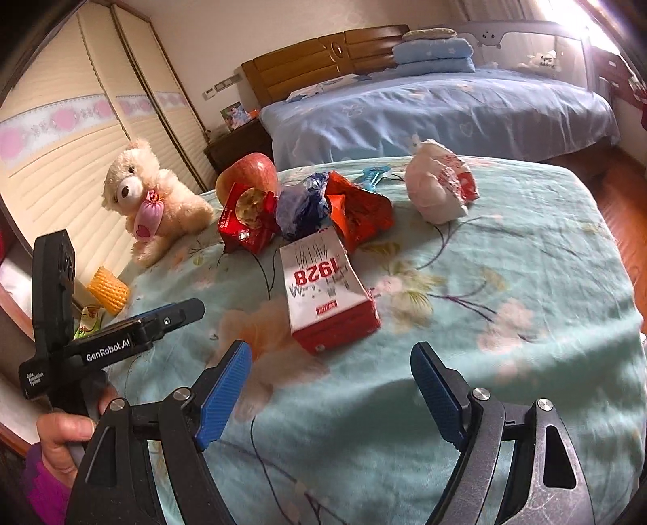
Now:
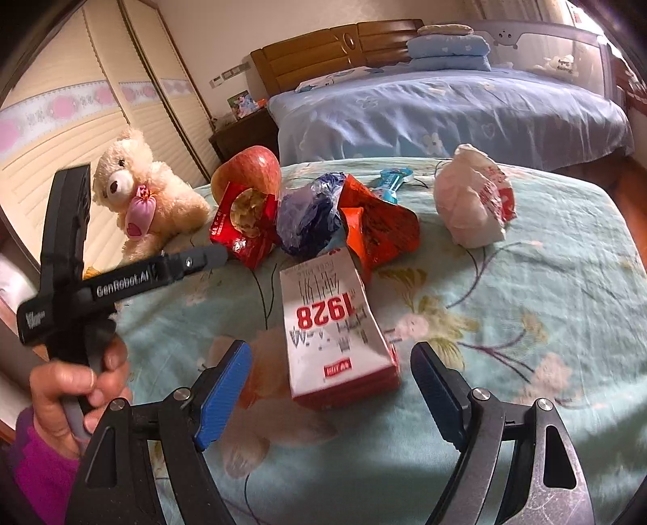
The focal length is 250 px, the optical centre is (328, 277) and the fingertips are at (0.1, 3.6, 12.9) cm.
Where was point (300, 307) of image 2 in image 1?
[297, 271]
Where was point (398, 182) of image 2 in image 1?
[378, 178]
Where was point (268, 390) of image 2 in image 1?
[272, 345]
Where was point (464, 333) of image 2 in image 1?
[432, 287]
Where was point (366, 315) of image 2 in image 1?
[348, 269]
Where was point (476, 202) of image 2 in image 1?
[435, 183]
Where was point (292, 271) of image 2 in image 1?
[290, 247]
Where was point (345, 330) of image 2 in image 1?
[332, 283]
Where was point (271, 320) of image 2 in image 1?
[273, 291]
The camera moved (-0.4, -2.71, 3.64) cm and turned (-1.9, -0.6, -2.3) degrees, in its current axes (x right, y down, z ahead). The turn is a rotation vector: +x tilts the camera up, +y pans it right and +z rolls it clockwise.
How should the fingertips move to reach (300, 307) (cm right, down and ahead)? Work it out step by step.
Same point in image 1: (297, 271)
Lens distortion: small
Without the rotation = (297, 271) rotated by (1.9, 0.6, 2.3) degrees = (300, 262)
Parallax in y = 262 − 307 = -45 px
Pixels from centre = 262 − 277 = -15 px
Depth = (focal length × move down − pixels from centre × move ahead) ÷ parallax = (250 × (-2.71) − (-15) × 3.64) ÷ (-45) = (-677.5 − (-54.6)) ÷ (-45) = -622.9 ÷ (-45) = 13.8 cm
Right of the camera = (x − centre x) × depth ÷ focal length = (300 − 328) × 13.8 ÷ 250 = -1.5 cm
Down from the camera = (y − centre y) × depth ÷ focal length = (307 − 277) × 13.8 ÷ 250 = 1.7 cm
From the fingertips = (right, down, depth) − fingertips = (-1.5, 1.7, 13.8) − (0.1, 3.6, 12.9) = (-1.6, -1.9, 0.9) cm
Between the fingers? maybe
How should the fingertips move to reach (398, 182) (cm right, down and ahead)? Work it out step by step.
Same point in image 1: (378, 178)
Lens distortion: too large to triangulate
Estimated depth ≈ 22.3 cm
Right of the camera ≈ 6.8 cm
Down from the camera ≈ -9.2 cm
From the fingertips = (right, down, depth) − fingertips = (6.8, -9.2, 22.3) − (0.1, 3.6, 12.9) = (6.7, -12.8, 9.4) cm
Between the fingers? no
